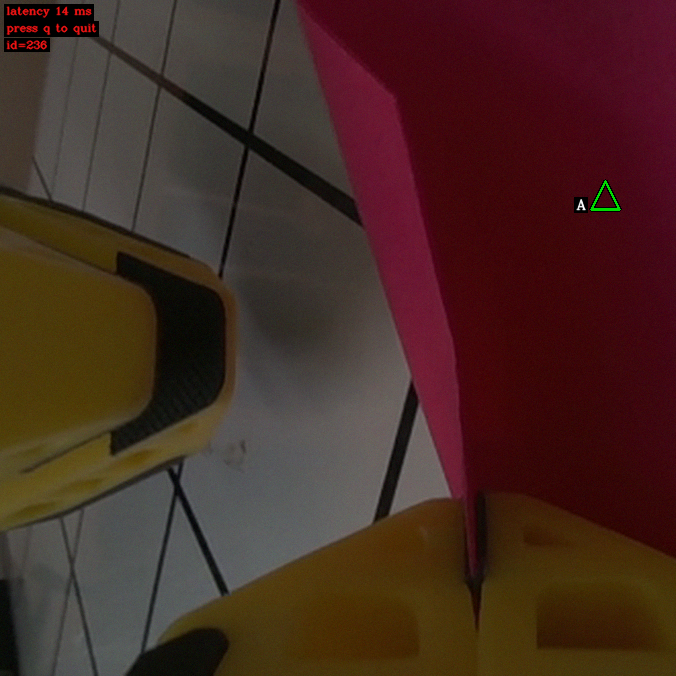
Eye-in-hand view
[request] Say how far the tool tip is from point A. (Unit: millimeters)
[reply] 43
